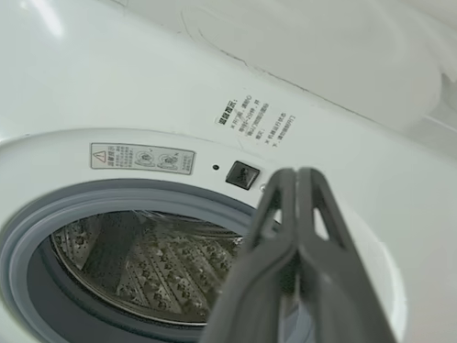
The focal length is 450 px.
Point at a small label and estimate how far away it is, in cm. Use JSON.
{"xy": [113, 155], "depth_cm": 36.3}
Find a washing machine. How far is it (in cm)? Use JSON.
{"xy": [63, 49], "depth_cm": 29.1}
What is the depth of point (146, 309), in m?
0.657
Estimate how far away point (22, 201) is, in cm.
39.2
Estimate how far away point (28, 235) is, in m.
0.412
